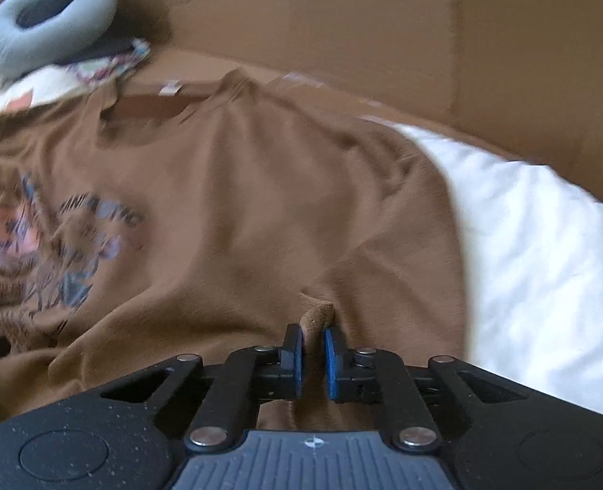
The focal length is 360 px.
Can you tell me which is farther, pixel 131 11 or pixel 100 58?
pixel 131 11

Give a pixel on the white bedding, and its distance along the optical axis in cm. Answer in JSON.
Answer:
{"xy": [559, 231], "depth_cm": 18.9}

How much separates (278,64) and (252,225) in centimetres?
27.8

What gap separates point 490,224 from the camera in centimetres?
20.9

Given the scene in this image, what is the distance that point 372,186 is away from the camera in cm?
23.4

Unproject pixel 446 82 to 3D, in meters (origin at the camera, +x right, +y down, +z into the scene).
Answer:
(0.124, -0.141, 0.267)

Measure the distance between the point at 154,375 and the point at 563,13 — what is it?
0.902 ft

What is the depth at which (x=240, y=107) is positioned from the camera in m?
0.319

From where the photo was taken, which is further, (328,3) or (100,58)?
(100,58)

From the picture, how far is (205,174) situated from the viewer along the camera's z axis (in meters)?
0.273

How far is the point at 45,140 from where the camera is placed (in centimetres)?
34.4

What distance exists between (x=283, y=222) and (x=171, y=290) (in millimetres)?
84

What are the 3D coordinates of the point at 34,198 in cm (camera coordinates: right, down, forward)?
(-25.1, -4.5, 26.2)

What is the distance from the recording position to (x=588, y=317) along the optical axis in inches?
6.18

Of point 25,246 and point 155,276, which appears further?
point 25,246

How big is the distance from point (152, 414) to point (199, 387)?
21 mm

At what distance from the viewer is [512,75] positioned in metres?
0.213

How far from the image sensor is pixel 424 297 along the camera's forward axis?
0.586 feet
